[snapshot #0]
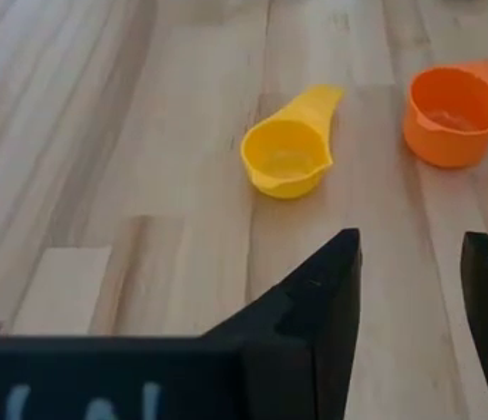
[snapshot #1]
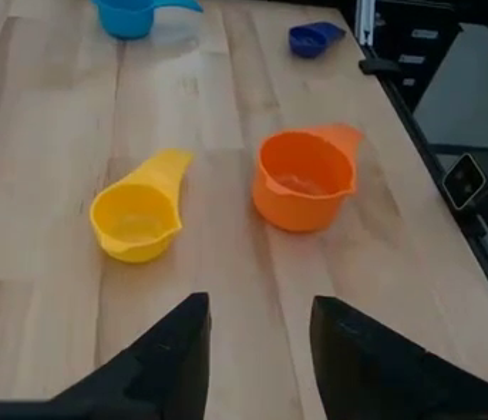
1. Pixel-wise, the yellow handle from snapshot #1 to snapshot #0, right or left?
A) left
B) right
B
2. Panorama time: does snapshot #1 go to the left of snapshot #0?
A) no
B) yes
A
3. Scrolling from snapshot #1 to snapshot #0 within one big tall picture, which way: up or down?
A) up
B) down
B
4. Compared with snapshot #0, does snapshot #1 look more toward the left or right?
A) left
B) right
B
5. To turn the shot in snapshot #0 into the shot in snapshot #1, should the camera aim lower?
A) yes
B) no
B
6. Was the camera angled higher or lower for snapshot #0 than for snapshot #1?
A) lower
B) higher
A
